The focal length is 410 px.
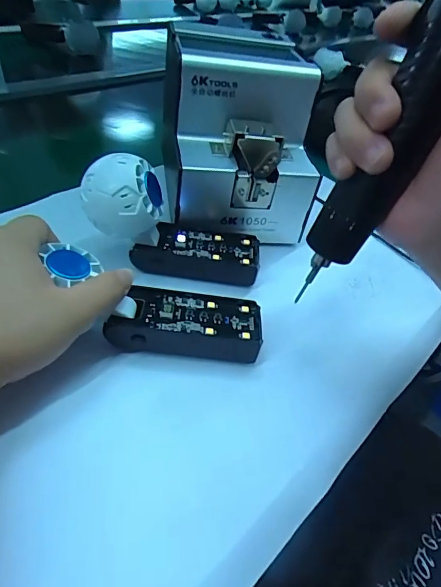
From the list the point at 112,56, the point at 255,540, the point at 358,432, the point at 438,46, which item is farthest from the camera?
the point at 112,56

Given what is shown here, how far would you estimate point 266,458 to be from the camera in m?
0.25

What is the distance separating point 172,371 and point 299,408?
0.09 meters

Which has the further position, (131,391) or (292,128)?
(292,128)

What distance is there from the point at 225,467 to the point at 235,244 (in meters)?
0.18

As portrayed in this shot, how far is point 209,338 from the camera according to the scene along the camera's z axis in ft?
0.92

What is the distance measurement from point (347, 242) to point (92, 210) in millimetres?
187

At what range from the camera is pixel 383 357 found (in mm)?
313

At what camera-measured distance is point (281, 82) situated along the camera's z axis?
34.7 centimetres

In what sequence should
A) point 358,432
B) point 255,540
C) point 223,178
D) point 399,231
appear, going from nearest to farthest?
point 255,540 < point 399,231 < point 358,432 < point 223,178

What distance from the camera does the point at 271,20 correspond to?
4.498 ft

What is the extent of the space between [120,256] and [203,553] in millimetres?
237

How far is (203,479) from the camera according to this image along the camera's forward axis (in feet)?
0.80

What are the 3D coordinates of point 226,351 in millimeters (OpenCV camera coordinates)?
(5, 40, 285)

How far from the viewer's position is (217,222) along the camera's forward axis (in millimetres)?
371

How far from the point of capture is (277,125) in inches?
14.41

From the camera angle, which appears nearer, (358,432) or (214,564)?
(214,564)

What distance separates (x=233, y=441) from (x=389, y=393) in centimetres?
12.6

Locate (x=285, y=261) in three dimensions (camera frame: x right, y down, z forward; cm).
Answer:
(6.2, -3.1, 39.3)

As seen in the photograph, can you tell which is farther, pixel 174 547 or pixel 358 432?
pixel 358 432

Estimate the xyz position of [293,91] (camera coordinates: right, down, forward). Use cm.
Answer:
(6.3, -17.4, 35.1)

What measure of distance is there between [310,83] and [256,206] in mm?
113

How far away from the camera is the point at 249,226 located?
0.38 metres
